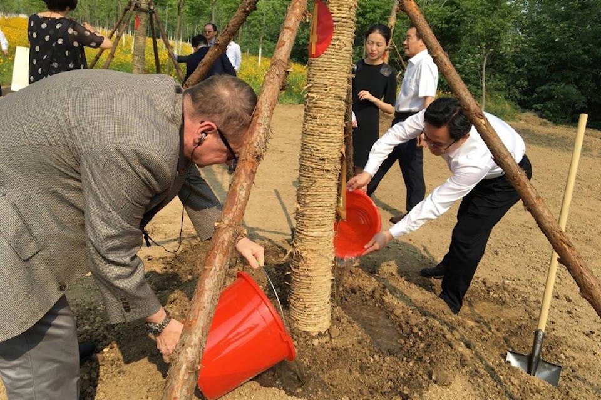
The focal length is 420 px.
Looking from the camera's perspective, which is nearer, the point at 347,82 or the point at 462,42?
the point at 347,82

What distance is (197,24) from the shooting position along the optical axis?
3194 cm

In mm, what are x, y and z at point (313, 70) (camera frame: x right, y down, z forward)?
(72, -695, 2250)

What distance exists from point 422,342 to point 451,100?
5.08 feet

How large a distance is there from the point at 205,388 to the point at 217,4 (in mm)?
25669

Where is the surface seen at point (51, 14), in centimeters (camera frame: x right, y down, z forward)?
(-221, -165, 373)

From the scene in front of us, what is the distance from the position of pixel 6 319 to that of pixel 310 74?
5.67 ft

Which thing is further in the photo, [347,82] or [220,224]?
[347,82]

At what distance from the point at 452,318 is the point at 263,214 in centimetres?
232

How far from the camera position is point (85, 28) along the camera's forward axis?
12.3 ft

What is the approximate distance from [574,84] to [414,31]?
1555cm

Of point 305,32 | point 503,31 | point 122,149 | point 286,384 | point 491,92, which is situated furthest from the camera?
point 305,32

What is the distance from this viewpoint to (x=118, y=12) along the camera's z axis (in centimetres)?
2273

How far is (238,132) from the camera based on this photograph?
5.08ft

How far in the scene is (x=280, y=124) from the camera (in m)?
9.36

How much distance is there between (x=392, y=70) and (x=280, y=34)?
299 cm

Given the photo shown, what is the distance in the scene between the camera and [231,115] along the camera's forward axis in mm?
1509

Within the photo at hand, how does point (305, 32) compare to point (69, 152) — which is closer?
point (69, 152)

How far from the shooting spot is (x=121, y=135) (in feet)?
4.30

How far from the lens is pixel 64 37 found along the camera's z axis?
145 inches

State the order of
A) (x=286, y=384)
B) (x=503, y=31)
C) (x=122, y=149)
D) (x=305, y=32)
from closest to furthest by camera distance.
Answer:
(x=122, y=149)
(x=286, y=384)
(x=503, y=31)
(x=305, y=32)

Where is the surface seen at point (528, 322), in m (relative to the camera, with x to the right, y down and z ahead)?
(1.70, 0.91, 3.13)

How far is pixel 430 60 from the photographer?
162 inches
